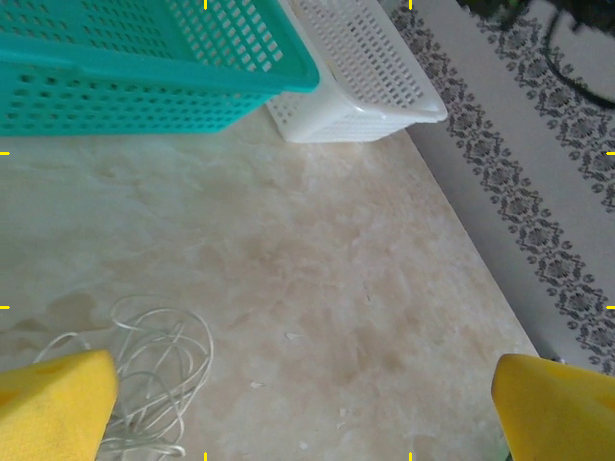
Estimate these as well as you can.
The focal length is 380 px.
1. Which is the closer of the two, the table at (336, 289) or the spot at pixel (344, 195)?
The table at (336, 289)
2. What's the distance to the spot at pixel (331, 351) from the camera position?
Approximately 32.2 centimeters
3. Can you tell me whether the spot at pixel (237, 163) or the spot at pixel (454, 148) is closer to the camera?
The spot at pixel (237, 163)
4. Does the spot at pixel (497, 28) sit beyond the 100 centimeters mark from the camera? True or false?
False
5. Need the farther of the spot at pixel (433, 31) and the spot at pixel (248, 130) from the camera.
The spot at pixel (433, 31)
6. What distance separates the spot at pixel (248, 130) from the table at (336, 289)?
Approximately 18.7 centimeters
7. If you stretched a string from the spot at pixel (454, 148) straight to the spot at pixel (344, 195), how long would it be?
Approximately 36.1 centimeters
